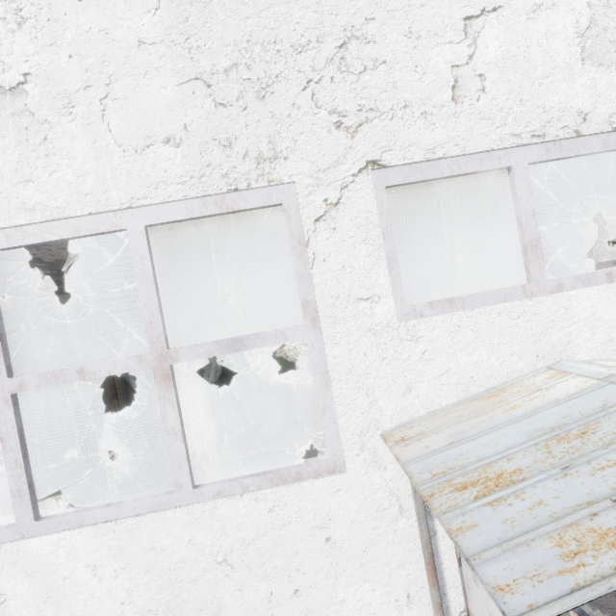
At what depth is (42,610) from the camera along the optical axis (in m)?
2.48

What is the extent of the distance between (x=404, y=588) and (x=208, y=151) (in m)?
4.05

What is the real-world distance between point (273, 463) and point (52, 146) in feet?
26.7

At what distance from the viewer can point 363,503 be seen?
262cm

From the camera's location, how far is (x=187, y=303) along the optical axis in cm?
2041

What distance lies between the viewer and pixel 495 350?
267cm

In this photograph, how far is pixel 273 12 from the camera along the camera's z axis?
2.58 metres

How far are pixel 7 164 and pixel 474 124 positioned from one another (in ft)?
12.7

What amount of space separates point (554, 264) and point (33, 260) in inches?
718

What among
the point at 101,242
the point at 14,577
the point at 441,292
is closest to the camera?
the point at 14,577

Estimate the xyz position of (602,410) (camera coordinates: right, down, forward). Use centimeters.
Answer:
(179, 62, 187)

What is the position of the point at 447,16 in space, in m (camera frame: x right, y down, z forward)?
(1.20, -2.51, 2.65)

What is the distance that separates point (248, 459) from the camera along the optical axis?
8844mm

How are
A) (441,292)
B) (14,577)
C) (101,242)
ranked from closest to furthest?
1. (14,577)
2. (101,242)
3. (441,292)

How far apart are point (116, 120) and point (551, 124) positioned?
3.70 m

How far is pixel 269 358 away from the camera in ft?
34.9

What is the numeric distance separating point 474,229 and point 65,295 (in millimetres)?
19743

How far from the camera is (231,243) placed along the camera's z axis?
11727 mm

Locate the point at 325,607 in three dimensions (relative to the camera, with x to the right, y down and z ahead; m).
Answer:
(0.15, 2.53, 2.60)

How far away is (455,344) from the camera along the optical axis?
2656 millimetres

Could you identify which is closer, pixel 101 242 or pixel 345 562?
pixel 345 562

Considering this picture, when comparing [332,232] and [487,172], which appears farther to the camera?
[487,172]

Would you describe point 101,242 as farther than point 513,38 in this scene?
Yes
